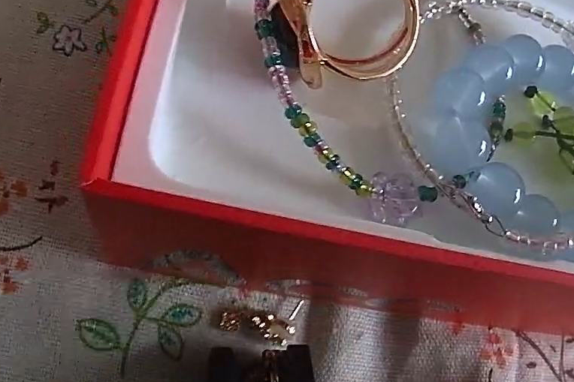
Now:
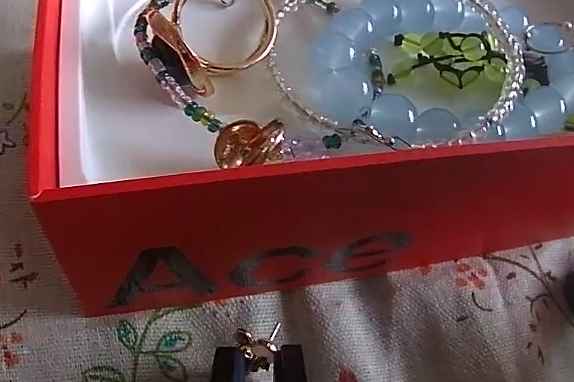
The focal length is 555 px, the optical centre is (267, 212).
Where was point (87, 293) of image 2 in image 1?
[111, 254]
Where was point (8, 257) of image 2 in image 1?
[42, 171]
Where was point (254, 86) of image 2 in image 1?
[366, 93]
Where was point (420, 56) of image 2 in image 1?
[546, 121]
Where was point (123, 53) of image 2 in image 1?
[235, 0]
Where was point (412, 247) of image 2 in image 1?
[455, 309]
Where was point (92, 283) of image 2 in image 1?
[120, 250]
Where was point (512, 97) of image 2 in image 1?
out of view
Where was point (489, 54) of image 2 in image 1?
out of view
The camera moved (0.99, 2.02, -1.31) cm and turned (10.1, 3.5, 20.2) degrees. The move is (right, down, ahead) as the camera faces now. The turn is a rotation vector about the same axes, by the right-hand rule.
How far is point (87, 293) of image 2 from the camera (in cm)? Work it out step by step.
In image 1: (111, 254)
Lens distortion: too large to triangulate
Estimated depth ~ 11.4 cm
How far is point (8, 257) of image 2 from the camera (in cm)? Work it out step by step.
In image 1: (42, 171)
Lens distortion: too large to triangulate
Estimated depth ~ 12.9 cm
